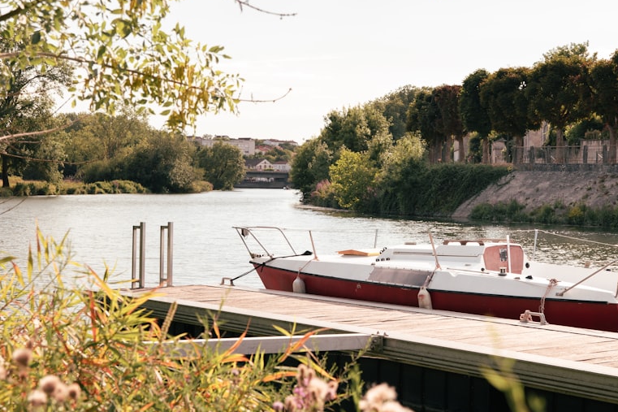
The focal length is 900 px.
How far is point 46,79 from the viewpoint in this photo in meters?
6.77

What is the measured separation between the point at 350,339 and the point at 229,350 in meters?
5.26

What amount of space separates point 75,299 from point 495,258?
10.5 m

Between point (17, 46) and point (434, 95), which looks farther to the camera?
point (434, 95)

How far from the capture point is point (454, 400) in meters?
10.5

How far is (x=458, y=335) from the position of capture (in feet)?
35.9

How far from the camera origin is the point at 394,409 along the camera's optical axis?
2484mm

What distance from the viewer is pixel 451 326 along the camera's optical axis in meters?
11.7

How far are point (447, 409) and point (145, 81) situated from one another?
6.29 m

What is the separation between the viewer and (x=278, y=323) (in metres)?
11.7

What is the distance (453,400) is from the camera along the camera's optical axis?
34.6 ft

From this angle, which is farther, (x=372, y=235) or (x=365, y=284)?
(x=372, y=235)

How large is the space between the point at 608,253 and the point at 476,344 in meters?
24.5

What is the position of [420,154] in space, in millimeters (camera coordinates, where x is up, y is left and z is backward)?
(3761, -8181, -66011)

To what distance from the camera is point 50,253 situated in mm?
5271

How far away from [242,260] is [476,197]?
101 ft

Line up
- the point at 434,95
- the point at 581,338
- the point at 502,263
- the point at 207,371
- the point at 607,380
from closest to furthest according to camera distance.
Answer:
the point at 207,371 < the point at 607,380 < the point at 581,338 < the point at 502,263 < the point at 434,95

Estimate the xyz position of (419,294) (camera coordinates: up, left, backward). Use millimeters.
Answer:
(-1411, -1760, -14302)

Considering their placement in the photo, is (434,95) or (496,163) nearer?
(496,163)

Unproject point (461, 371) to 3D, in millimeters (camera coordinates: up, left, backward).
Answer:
(-1741, -1604, -9413)

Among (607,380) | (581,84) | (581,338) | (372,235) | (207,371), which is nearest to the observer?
(207,371)

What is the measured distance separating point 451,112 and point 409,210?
13472 mm

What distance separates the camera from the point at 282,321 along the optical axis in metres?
11.4
